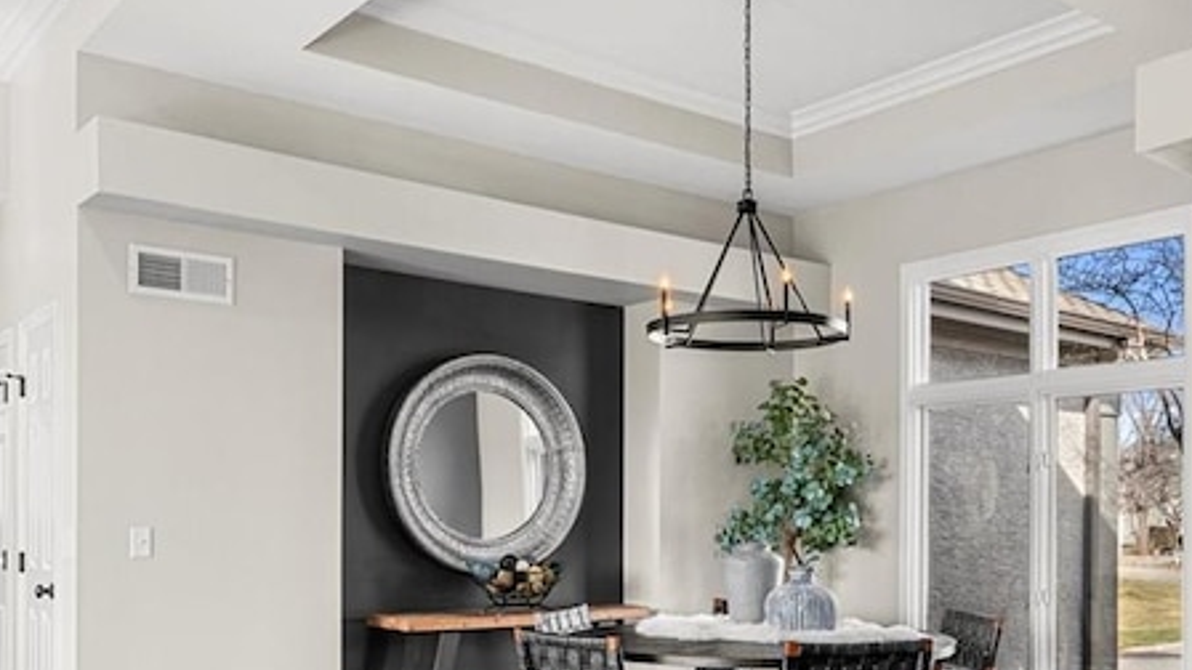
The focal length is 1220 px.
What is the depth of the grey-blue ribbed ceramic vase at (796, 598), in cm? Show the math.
Edge pixels: (763, 603), (836, 603)
Actual span ≈ 27.7 cm
Span in pixels = 836 − 763 = 73 px
Depth = focal length × actual span / span in pixels = 1220 × 27.7 / 73 = 462.9 cm
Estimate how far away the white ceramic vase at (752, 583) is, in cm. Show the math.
Edge pixels: (752, 543), (752, 622)
Actual span ≈ 32.3 cm
Span in pixels = 622 − 543 = 79 px
Depth = focal length × actual span / span in pixels = 1220 × 32.3 / 79 = 498.8 cm
